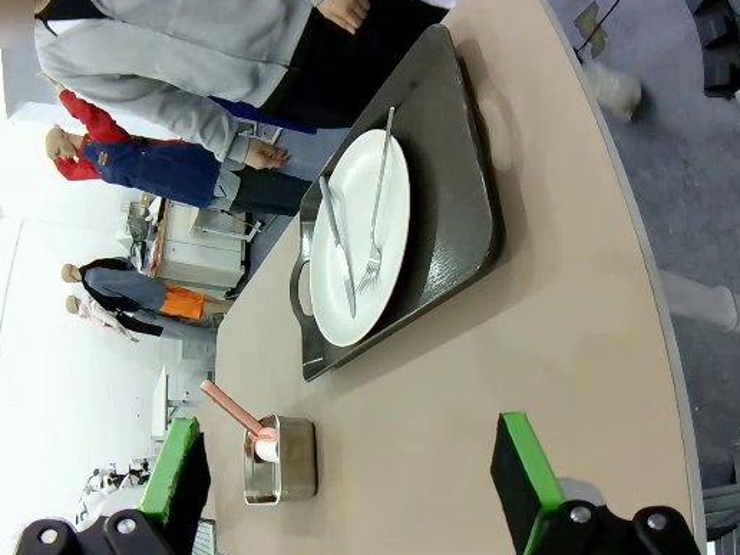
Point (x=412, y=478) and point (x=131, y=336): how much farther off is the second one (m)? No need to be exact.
Around 5.0 meters
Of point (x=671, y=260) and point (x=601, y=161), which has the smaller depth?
Point (x=601, y=161)
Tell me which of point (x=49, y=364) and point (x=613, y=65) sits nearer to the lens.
Point (x=613, y=65)
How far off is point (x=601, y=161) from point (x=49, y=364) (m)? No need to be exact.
Around 5.9 meters
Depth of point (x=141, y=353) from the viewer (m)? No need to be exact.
Around 5.5 meters
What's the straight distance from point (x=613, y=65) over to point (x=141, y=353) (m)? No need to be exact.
Around 5.5 meters
